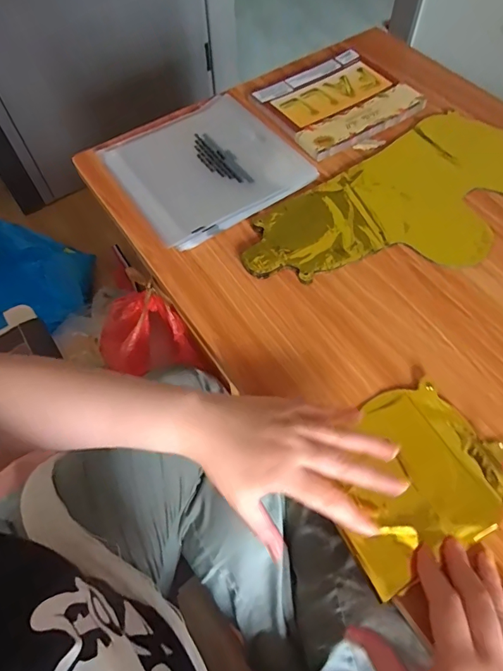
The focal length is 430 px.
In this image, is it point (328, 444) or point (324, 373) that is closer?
point (328, 444)

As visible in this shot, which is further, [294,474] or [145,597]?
[145,597]

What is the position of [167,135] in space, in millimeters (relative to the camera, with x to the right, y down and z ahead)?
(-114, -270, 581)

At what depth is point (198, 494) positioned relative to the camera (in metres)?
0.534

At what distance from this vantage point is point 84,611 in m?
0.282

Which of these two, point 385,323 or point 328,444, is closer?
point 328,444

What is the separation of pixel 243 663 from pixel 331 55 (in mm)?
877

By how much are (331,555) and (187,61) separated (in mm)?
1678

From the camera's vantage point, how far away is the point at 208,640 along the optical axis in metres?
0.598

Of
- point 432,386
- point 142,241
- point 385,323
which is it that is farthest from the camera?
point 142,241

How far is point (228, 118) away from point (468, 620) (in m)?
0.586

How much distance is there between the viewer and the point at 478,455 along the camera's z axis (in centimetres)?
36.5

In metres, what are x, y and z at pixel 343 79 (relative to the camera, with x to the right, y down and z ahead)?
(0.133, -0.373, 0.627)

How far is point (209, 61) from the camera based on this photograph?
1.610 m

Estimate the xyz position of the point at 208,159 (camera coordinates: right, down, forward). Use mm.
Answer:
(-56, -228, 556)

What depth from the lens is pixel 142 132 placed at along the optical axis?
0.594m

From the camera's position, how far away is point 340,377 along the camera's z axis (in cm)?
41.5

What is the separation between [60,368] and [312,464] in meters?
0.232

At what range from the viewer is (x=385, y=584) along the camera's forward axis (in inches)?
12.93

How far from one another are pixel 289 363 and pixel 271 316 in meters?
0.055

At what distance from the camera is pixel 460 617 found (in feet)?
0.919

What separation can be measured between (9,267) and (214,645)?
3.811 ft

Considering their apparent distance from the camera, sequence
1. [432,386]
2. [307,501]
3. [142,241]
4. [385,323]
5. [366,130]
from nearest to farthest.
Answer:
1. [307,501]
2. [432,386]
3. [385,323]
4. [142,241]
5. [366,130]
